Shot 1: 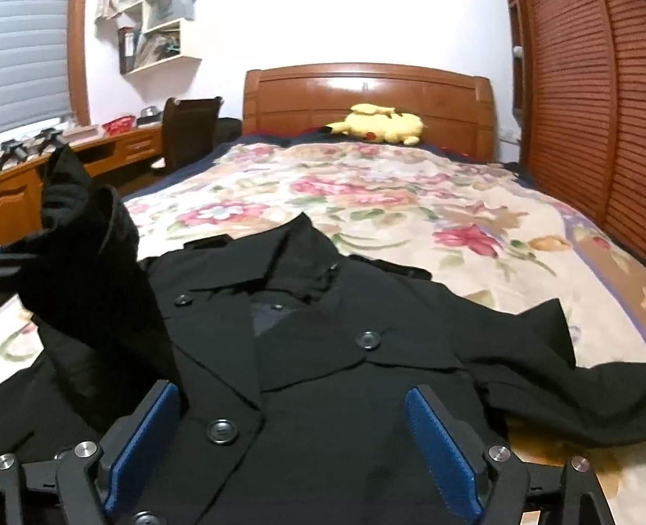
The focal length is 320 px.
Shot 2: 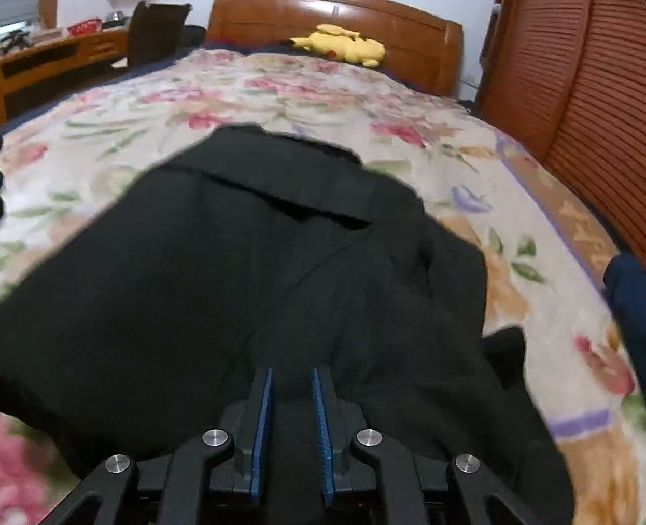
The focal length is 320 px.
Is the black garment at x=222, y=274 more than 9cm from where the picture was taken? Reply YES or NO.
YES

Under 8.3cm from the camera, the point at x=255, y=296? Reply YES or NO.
NO

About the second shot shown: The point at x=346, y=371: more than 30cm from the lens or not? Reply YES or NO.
NO

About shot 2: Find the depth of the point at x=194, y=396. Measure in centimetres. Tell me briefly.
Along the camera's viewing axis, the point at x=194, y=396 is 10.8cm out.

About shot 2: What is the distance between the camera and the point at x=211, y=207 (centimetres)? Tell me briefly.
The point at x=211, y=207 lies at roughly 16.7cm from the camera.

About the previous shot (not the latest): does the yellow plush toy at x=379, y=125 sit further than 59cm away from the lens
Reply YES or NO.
YES

